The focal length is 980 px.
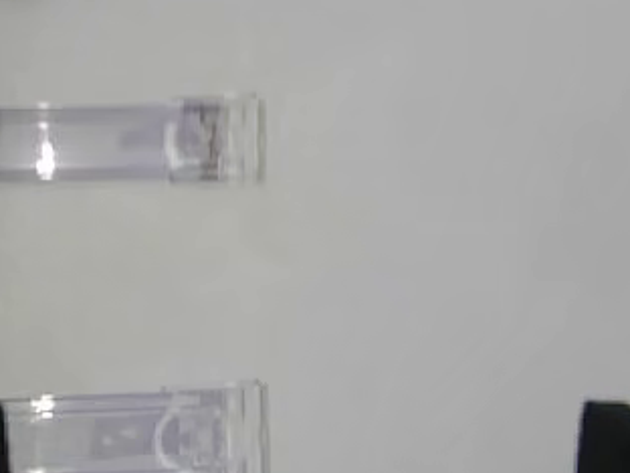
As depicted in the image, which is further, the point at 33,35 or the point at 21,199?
the point at 33,35

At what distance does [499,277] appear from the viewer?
14.92 inches

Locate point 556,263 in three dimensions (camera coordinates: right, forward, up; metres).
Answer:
(0.093, 0.382, -0.011)

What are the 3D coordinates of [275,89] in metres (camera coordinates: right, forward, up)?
(-0.017, 0.417, 0.062)

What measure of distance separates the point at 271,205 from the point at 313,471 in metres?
0.108

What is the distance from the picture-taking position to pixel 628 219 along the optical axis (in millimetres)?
392

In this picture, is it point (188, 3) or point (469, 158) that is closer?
point (469, 158)

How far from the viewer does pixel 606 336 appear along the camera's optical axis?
369 mm

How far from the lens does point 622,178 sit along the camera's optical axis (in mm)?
400

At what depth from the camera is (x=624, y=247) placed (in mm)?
386

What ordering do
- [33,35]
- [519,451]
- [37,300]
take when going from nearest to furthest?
[519,451]
[37,300]
[33,35]

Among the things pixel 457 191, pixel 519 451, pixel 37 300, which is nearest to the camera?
pixel 519 451

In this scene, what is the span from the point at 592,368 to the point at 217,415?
13.8 cm

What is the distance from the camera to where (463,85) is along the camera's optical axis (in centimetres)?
42.0

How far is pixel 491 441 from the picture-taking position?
13.76 inches

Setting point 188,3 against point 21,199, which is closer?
point 21,199

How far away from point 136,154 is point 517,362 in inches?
6.77

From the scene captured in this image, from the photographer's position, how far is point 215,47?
42.7 centimetres

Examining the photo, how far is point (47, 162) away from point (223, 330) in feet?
0.340

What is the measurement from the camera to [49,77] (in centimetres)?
41.8

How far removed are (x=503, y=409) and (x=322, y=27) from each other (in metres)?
0.184

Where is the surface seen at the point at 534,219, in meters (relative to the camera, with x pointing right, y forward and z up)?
(0.086, 0.391, 0.007)

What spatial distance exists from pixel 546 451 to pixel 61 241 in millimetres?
198
